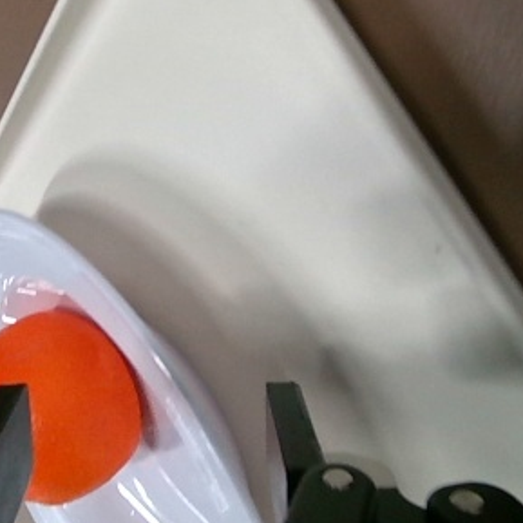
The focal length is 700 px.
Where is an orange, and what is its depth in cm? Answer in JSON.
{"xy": [64, 417], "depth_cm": 24.4}
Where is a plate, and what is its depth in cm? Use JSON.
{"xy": [17, 274], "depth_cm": 28.1}
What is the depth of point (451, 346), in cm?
16.0
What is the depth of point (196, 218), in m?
0.222
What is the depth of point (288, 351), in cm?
20.9
